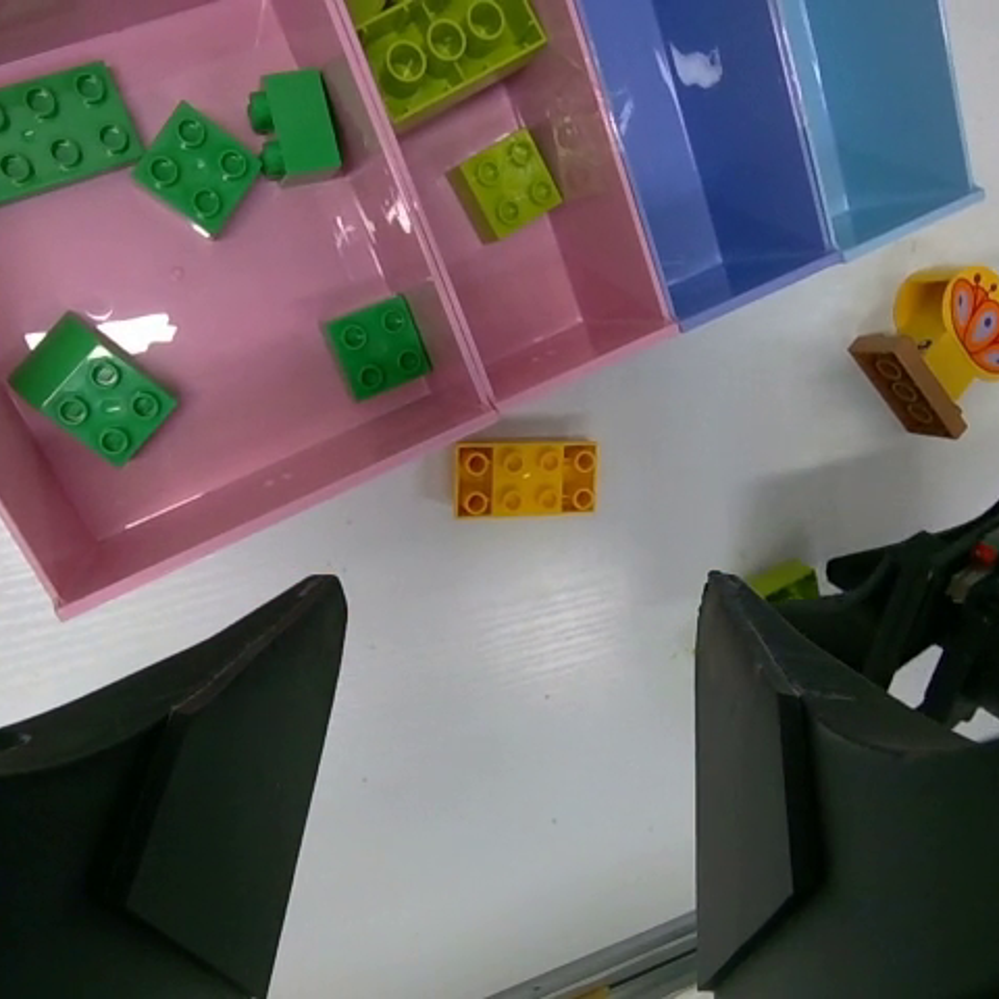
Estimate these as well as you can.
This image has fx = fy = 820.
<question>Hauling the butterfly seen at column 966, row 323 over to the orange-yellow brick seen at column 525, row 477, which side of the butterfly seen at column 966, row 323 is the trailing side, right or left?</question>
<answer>Right.</answer>
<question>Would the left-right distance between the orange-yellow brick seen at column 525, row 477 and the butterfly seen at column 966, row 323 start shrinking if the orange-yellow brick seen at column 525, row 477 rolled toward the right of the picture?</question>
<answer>Yes.</answer>
